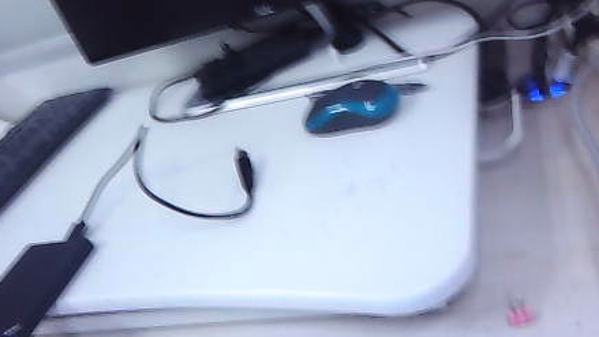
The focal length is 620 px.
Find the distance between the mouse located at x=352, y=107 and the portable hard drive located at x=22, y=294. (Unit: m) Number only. 0.340
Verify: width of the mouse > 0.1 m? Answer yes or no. no
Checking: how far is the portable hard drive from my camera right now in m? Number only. 0.549
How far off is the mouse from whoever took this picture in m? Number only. 0.576
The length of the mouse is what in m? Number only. 0.090
